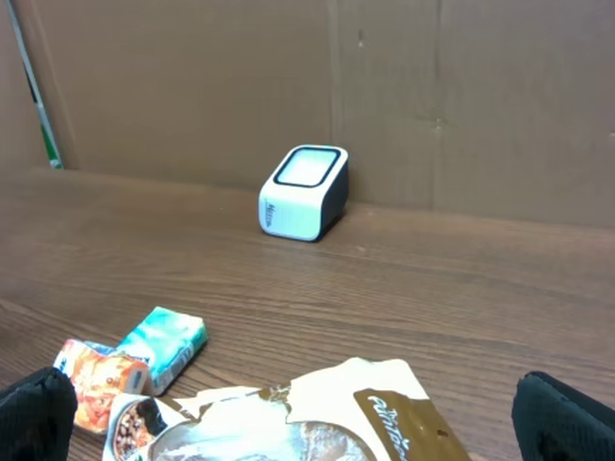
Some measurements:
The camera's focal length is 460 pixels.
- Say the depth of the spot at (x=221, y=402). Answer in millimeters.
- About 314 mm
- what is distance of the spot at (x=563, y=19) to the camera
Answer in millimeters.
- About 491 mm
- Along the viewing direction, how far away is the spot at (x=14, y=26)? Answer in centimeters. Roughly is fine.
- About 90 cm
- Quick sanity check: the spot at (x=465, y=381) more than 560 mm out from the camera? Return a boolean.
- False
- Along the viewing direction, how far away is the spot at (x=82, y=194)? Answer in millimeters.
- About 814 mm
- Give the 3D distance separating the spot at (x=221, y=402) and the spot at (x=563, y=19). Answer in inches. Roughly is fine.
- About 20 in
